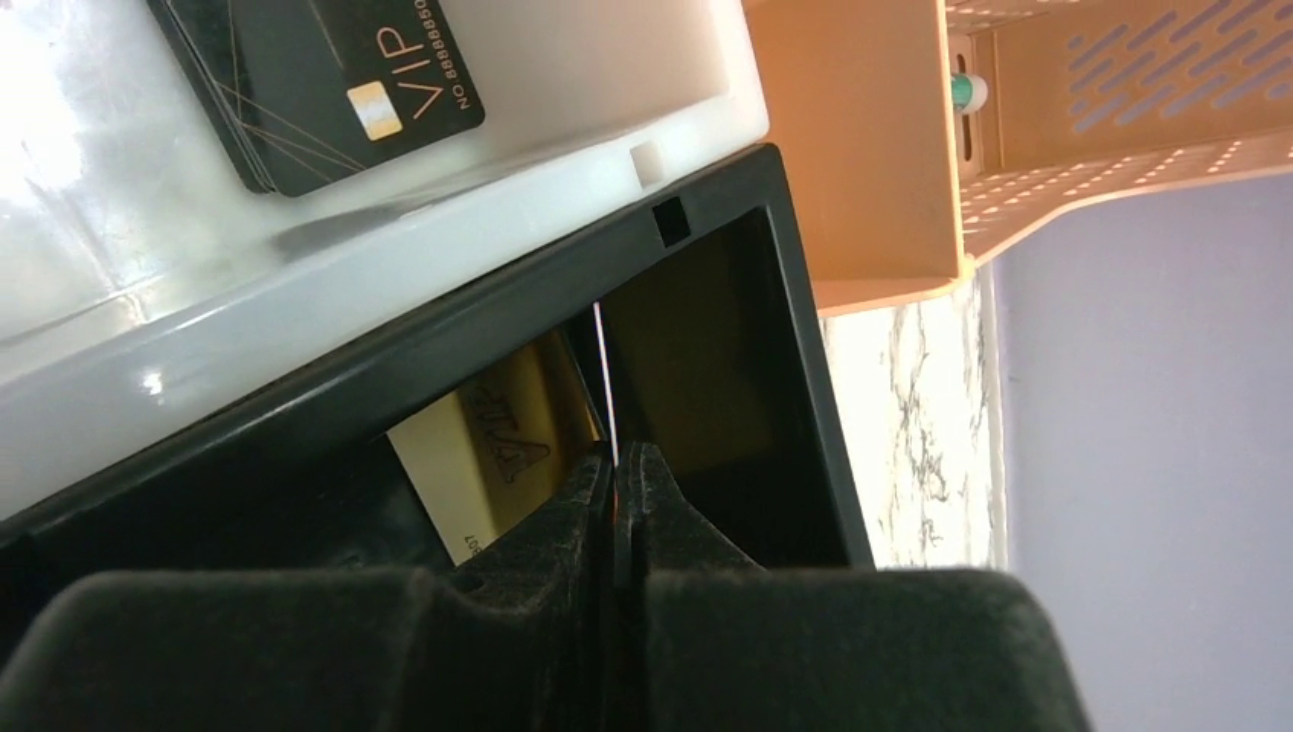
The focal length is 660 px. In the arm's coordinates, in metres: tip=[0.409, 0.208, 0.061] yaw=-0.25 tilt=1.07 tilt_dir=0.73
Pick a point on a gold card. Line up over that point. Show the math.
Gold card: at (606, 374)
Spot straight below the gripper: (530, 435)
Offset right in the image: about 0.015 m
Offset up in the image: about 0.016 m
Image right, in the arm's axes = (cos(yaw), sin(yaw)) = (cos(-0.25), sin(-0.25)) = (0.969, -0.247)
Image up, in the arm's axes = (-sin(yaw), cos(yaw)) = (0.247, 0.969)
Move = offset right * image right + offset up * image up = 0.015 * (0.969, -0.247) + 0.016 * (0.247, 0.969) = (0.018, 0.012) m
Target = tip + move = (0.409, 0.208) + (0.018, 0.012) = (0.427, 0.220) m
Length of the move = sqrt(0.018^2 + 0.012^2) = 0.022 m
Lined up already (within 0.02 m)? 0.022 >= 0.02, so no
